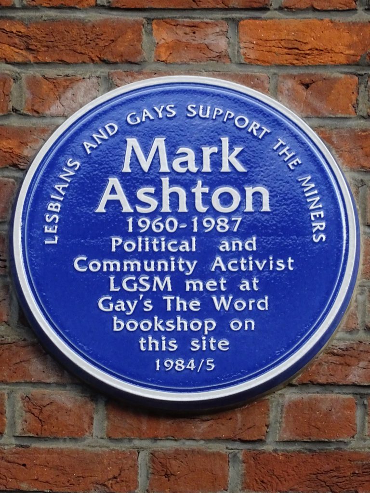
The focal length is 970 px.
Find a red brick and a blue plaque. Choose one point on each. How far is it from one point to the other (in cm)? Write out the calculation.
Red brick: pixel (189, 427), depth ≈ 132.0 cm
Blue plaque: pixel (185, 244), depth ≈ 132.5 cm
Offset across the image ≈ 24.8 cm
Depth offset = 132.5 - 132.0 = 0.5 cm
Straight-line distance = sqrt(offset across the image^2 + depth offset^2) = sqrt(24.8^2 + 0.5^2) = 24.8 cm
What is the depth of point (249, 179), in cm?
133.8
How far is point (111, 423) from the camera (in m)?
1.324
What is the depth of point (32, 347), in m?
1.338
